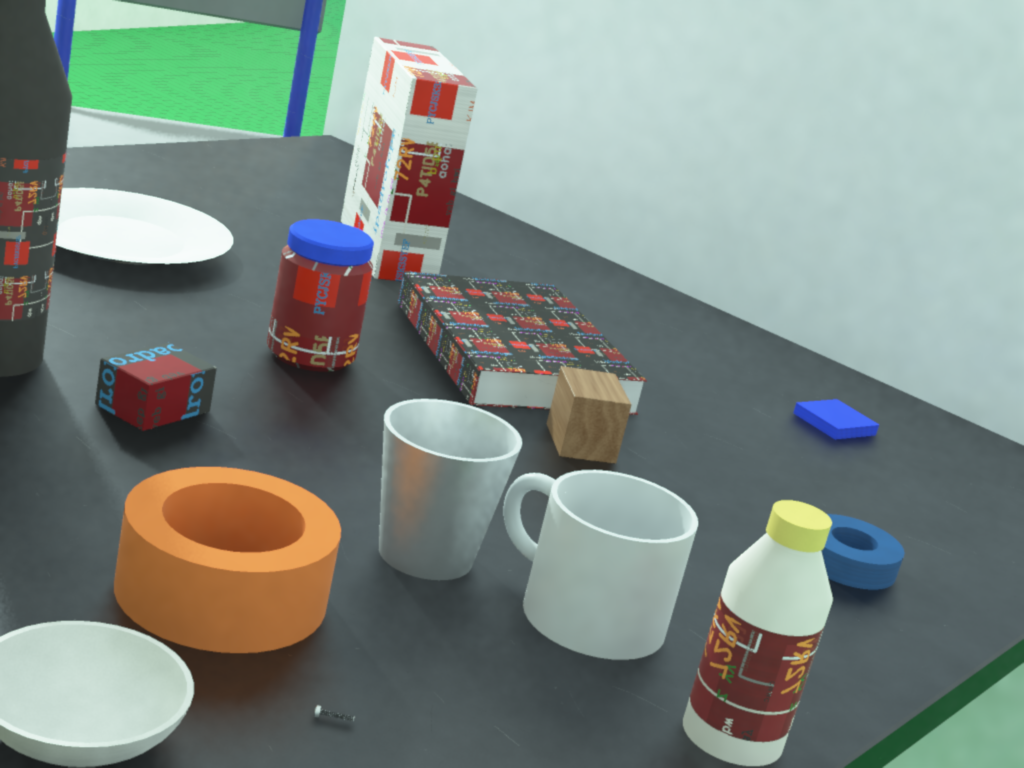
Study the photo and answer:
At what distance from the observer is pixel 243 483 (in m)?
0.871

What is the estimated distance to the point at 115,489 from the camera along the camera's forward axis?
3.062 feet

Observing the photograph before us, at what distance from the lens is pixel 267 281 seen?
4.341 feet

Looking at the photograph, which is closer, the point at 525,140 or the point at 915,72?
the point at 915,72

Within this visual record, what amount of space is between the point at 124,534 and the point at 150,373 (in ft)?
0.730

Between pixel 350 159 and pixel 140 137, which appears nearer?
pixel 350 159

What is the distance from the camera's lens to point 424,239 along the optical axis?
1.387m

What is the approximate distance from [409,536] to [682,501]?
159 millimetres

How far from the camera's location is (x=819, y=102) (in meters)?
1.425

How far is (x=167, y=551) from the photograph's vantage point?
2.577 ft

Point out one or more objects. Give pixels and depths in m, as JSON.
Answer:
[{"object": "box", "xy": [408, 156], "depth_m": 1.350}]

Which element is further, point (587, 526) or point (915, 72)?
point (915, 72)

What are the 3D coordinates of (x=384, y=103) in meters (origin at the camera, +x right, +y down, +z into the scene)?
(-0.114, -0.251, 1.404)

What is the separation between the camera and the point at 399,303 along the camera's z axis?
133.8 cm

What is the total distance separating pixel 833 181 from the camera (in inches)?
56.22

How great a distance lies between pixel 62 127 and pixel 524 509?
0.385 metres

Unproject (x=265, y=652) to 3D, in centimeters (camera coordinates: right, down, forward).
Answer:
(-12.7, 13.8, 80.8)

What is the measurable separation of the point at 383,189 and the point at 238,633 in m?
0.657
